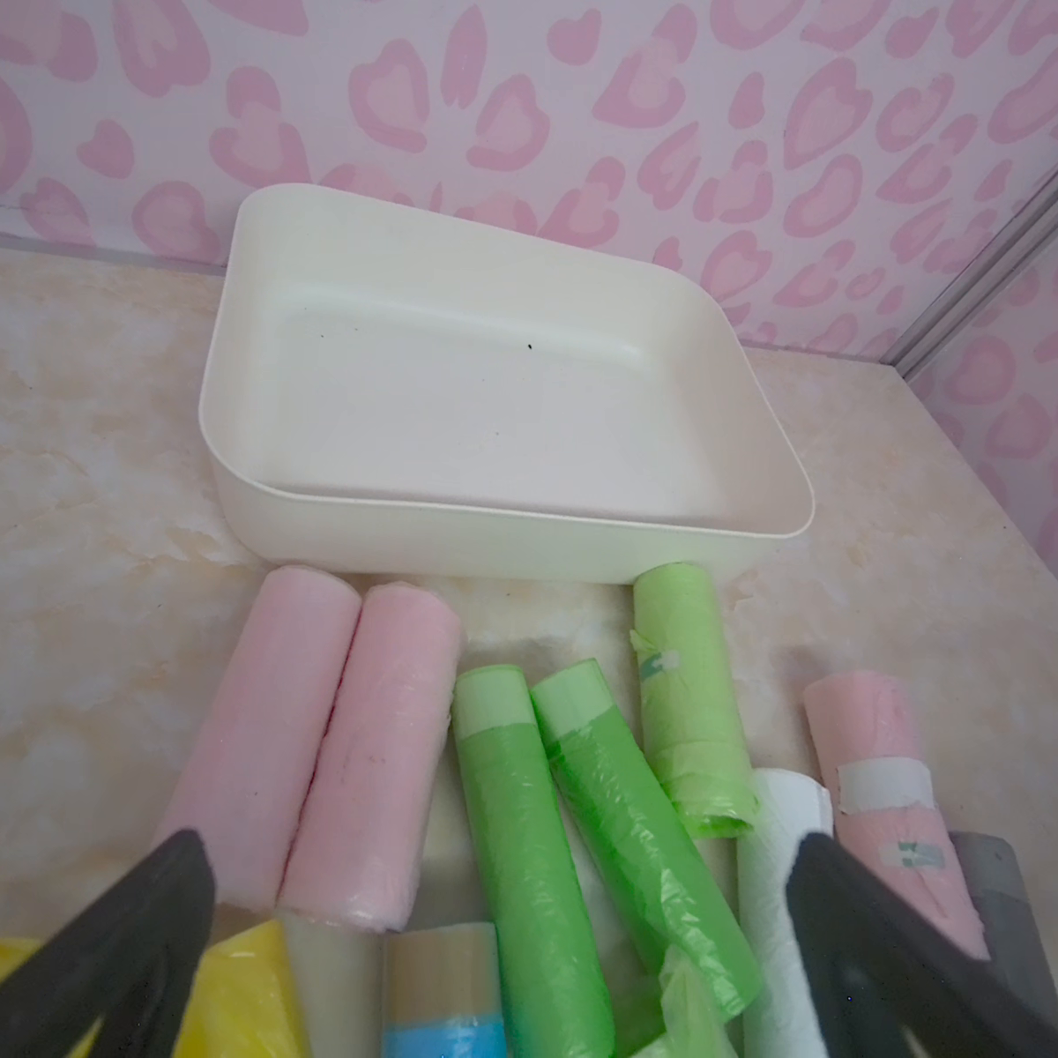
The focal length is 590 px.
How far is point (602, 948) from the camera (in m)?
0.266
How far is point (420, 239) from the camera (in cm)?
43.3
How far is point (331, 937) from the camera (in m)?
0.242
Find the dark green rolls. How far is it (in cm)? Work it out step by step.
Position in the image: (540, 825)
Edges: (481, 874), (572, 858)
Apparent size = sqrt((572 - 481)**2 + (874 - 858)**2) = 92 px
Physical size ~ 3.8 cm
Distance from the camera = focal length * physical size / apparent size = 590 * 3.8 / 92 = 24.4 cm
